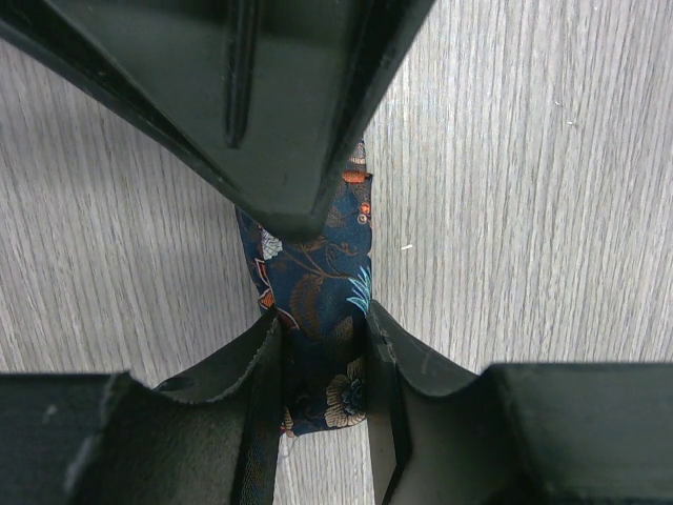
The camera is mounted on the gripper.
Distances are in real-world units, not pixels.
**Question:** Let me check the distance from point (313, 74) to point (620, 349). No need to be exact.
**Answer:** Best guess: 7 in.

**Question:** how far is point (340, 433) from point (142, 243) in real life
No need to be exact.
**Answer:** Best guess: 4 in.

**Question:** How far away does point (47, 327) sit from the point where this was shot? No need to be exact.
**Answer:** That's 6 in.

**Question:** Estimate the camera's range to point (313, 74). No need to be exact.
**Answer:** The depth is 3 in.

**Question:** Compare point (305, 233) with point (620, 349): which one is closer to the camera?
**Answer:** Point (305, 233) is closest.

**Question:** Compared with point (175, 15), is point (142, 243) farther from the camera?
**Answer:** yes

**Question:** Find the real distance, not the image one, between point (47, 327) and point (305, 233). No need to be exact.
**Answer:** Best guess: 5 in.

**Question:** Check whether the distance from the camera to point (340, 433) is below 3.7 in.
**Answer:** no

